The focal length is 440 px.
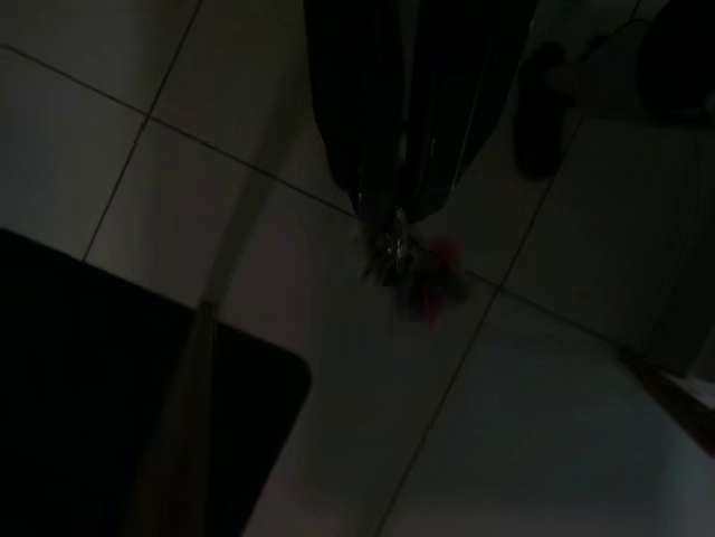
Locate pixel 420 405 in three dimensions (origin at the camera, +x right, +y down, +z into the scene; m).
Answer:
(0.104, 0.211, 0.725)

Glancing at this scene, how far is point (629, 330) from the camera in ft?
2.42

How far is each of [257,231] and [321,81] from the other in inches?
24.57

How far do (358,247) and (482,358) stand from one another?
271mm

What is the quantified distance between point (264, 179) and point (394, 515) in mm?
588

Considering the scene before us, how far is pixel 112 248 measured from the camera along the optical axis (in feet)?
2.19

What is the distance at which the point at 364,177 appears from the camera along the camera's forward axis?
0.277 feet

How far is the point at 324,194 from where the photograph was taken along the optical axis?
26.72 inches

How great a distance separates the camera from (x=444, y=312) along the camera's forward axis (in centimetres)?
70.7

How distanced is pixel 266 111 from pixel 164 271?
0.938 feet

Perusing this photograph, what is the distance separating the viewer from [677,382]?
2.128 feet

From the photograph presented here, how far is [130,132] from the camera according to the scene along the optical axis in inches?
25.71

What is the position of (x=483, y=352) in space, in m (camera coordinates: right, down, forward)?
(0.205, 0.125, 0.721)

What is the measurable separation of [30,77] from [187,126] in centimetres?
23.1

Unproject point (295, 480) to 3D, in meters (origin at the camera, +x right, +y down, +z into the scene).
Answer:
(-0.101, 0.334, 0.722)

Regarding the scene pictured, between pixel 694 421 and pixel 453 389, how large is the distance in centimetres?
32.0

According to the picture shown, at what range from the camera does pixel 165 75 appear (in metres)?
0.65

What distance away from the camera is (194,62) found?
0.65 meters
